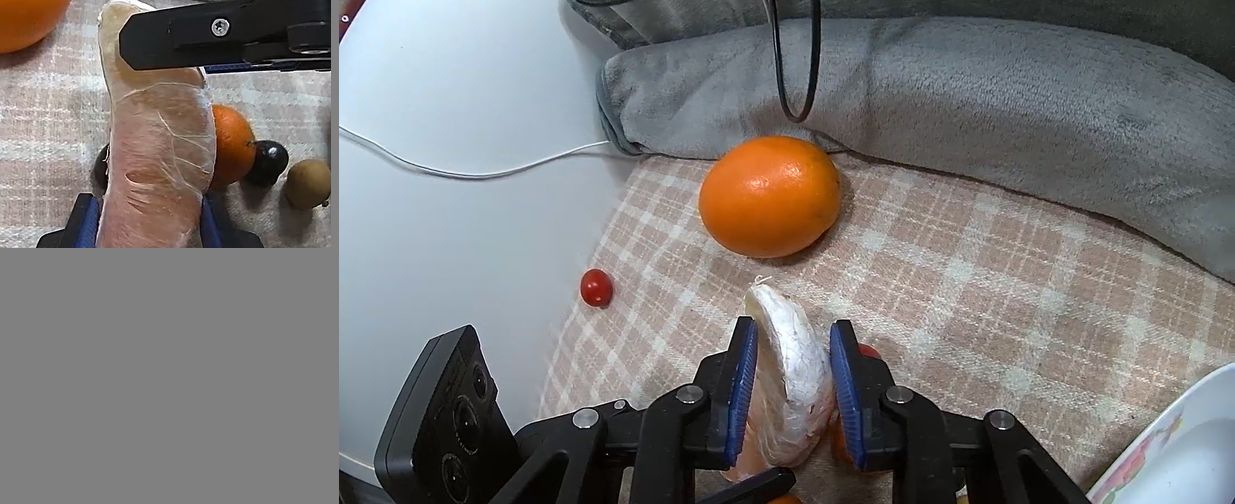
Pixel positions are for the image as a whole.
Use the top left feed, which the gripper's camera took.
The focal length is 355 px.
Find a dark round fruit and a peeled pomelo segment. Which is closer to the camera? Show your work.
Dark round fruit: pixel (268, 160), depth ≈ 17.0 cm
Peeled pomelo segment: pixel (153, 172), depth ≈ 11.7 cm
Depths: 11.7 < 17.0
Answer: peeled pomelo segment
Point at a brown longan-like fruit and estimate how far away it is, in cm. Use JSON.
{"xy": [309, 183], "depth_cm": 16.4}
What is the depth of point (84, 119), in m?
0.166
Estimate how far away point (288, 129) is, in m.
0.213
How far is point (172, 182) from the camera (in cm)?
11.7
